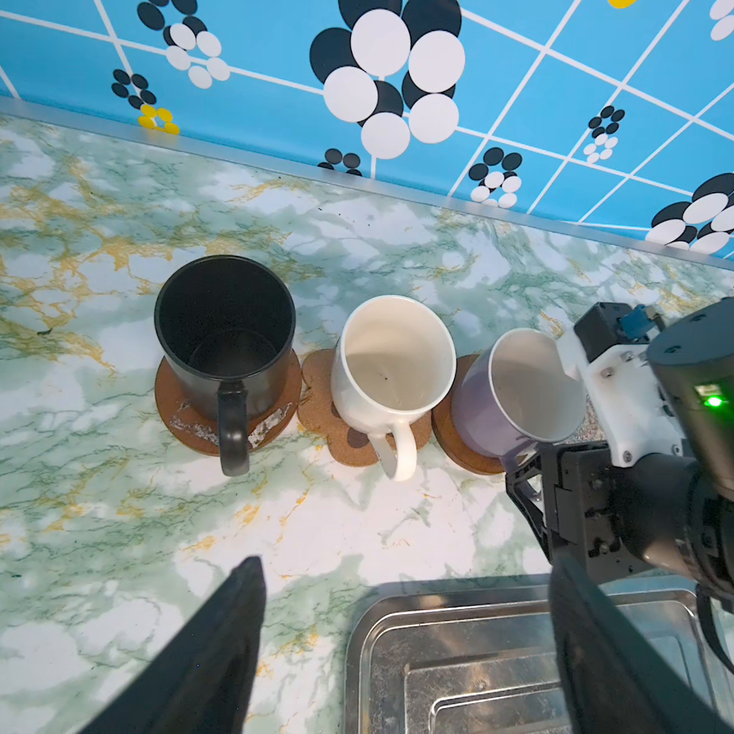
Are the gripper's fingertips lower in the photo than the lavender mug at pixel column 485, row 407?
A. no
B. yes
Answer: B
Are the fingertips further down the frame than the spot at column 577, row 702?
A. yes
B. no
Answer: B
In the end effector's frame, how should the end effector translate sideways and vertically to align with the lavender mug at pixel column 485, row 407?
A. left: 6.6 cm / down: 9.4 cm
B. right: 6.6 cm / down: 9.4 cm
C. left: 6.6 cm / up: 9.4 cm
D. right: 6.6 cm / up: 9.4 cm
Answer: B
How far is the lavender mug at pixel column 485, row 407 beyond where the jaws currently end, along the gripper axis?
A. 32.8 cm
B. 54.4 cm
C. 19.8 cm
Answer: C
